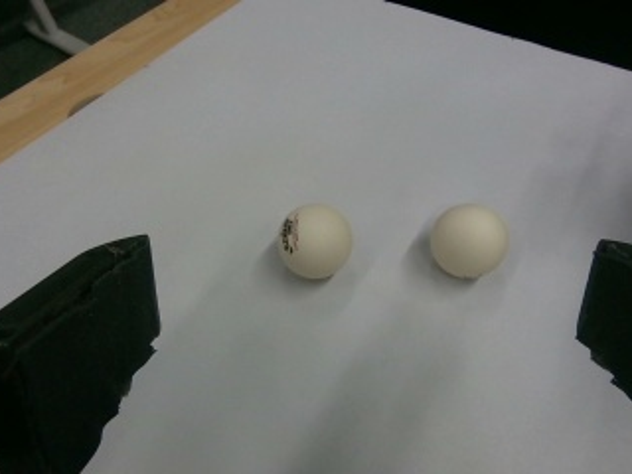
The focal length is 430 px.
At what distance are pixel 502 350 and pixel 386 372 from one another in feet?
0.199

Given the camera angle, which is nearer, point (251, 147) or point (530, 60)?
point (251, 147)

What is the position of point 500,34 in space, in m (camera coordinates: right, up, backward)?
(0.167, 0.182, -0.380)

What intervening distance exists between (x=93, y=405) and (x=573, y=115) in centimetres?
35.7

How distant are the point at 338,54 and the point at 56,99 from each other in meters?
0.246

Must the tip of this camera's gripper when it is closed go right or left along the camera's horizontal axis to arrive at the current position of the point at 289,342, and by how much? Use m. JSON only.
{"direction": "left", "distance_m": 0.026}

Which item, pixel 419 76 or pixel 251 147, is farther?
pixel 419 76

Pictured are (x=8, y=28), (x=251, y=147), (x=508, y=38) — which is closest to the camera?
(x=251, y=147)

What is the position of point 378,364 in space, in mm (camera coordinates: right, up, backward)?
(31, -63, -211)

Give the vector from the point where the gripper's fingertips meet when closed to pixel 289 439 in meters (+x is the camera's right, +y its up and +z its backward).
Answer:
(-0.025, -0.083, -0.079)

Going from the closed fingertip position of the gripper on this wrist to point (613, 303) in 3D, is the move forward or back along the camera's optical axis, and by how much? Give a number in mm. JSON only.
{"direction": "back", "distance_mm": 42}

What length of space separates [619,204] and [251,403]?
25.2 cm

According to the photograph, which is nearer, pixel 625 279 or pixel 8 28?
pixel 625 279

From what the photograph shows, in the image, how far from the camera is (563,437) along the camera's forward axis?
18.9cm

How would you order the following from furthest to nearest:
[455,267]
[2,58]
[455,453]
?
[2,58] > [455,267] > [455,453]

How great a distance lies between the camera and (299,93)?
1.104 ft

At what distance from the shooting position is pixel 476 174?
28.3 cm

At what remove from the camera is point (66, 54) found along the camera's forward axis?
4.991 ft

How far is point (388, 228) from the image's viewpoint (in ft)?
0.851

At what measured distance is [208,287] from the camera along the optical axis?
0.781 ft

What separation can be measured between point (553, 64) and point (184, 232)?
12.86 inches

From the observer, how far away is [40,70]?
1479 mm

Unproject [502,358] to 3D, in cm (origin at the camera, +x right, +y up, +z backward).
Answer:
(9.3, -6.1, -21.1)

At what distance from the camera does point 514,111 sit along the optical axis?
0.319 meters

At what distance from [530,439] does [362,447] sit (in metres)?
0.076

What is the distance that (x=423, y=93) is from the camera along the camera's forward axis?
333 mm

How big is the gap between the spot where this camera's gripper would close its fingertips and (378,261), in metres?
0.134
